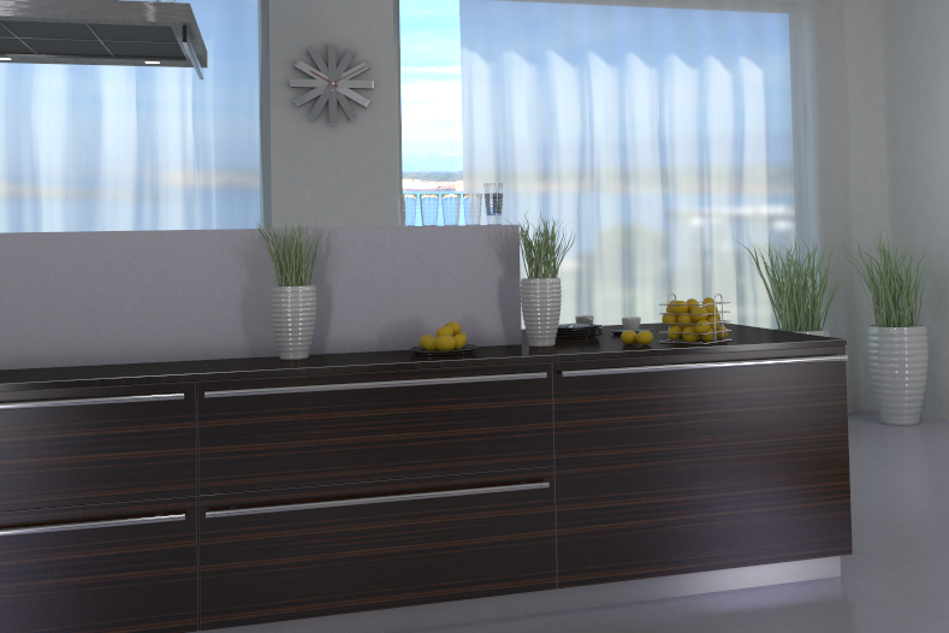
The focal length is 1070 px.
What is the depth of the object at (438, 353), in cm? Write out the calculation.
Endpoints: (409, 351), (477, 348)
Physical size ≈ 23.4 cm
Apparent size = √((477 - 409)² + (351 - 348)²) = 68 px
Depth = focal length · physical size / apparent size = 1070 · 23.4 / 68 = 368.2 cm
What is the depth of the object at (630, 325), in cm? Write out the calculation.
Endpoints: (613, 331), (652, 324)
Physical size ≈ 16.2 cm
Apparent size = √((652 - 613)² + (331 - 324)²) = 40 px
Depth = focal length · physical size / apparent size = 1070 · 16.2 / 40 = 433.4 cm
